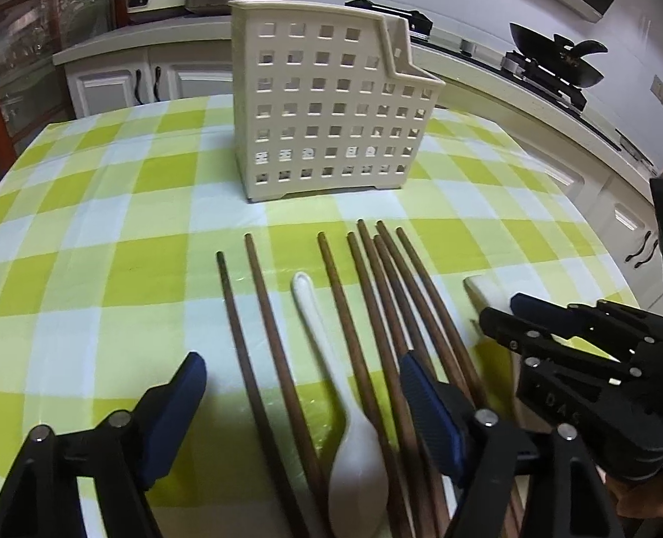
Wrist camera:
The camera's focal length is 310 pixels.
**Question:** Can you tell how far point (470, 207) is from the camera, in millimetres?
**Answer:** 281 mm

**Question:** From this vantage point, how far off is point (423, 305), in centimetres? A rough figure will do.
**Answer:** 19 cm

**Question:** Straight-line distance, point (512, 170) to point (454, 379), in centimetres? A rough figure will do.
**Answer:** 35 cm

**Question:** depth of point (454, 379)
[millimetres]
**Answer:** 163 mm

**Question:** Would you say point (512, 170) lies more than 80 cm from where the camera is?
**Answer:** no

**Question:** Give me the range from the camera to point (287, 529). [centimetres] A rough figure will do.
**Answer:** 10 cm

